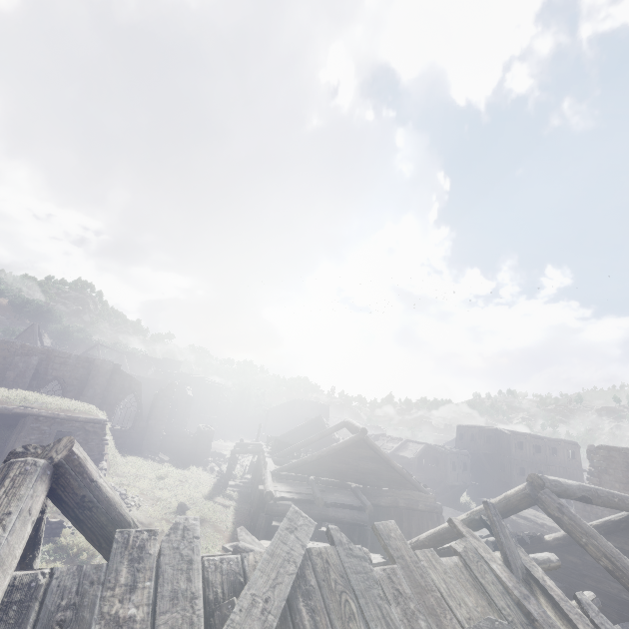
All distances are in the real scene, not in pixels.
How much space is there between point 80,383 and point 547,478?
29.3 m

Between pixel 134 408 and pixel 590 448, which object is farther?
pixel 134 408

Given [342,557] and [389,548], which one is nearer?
[342,557]

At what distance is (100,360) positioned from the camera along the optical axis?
83.5 feet

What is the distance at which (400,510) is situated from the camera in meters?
16.4

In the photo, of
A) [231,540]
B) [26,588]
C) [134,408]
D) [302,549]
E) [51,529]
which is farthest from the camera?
[134,408]

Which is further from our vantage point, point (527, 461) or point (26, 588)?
point (527, 461)

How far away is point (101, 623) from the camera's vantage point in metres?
2.39

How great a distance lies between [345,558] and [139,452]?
92.6 feet

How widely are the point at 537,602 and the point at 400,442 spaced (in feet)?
109

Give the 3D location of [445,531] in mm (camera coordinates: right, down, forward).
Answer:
(3513, 5841, 8567)

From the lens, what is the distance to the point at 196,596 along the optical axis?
2.77 m

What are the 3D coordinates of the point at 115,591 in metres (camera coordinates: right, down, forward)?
(-1.62, 2.26, 2.60)

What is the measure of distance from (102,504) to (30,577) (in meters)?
1.00

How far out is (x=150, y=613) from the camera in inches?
100

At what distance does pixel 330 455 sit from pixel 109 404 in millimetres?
19639

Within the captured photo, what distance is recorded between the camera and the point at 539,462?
3665 centimetres

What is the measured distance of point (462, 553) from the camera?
4527 mm

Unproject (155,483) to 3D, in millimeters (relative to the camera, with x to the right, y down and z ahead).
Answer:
(-9888, 10564, 19796)

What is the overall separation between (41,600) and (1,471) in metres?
1.16

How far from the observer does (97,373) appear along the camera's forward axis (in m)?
25.2

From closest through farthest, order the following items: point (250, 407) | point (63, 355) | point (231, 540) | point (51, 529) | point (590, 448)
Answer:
point (51, 529), point (231, 540), point (63, 355), point (590, 448), point (250, 407)

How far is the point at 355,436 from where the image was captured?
1682 centimetres
